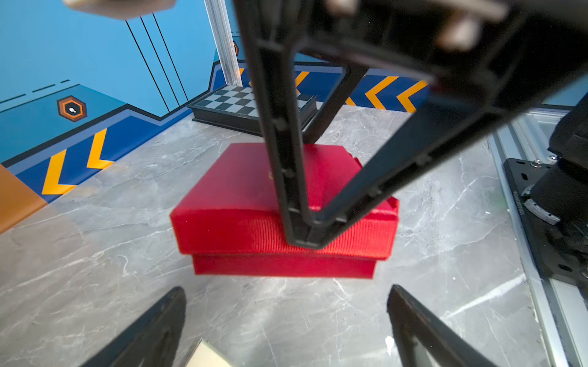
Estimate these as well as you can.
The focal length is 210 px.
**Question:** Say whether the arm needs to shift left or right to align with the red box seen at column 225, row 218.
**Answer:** left

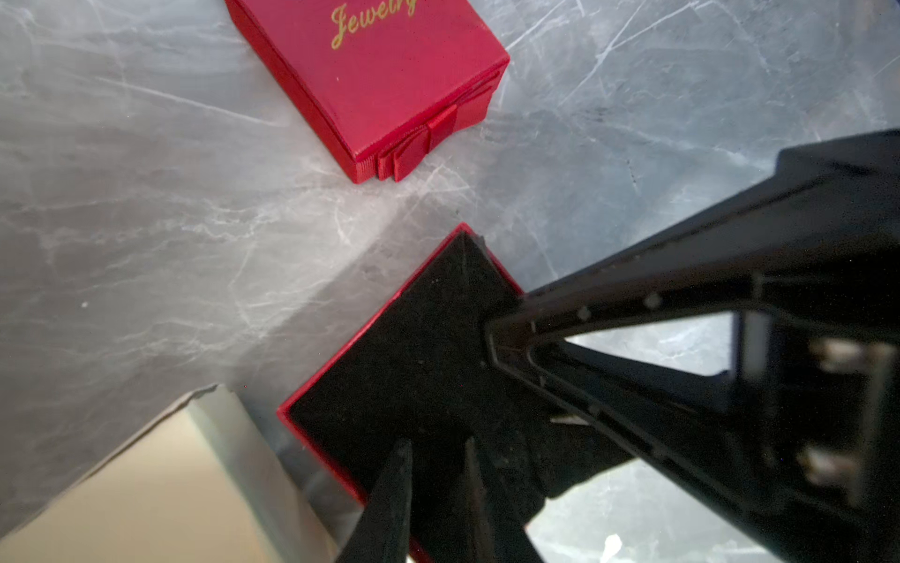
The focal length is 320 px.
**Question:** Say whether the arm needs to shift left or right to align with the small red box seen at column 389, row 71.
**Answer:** left

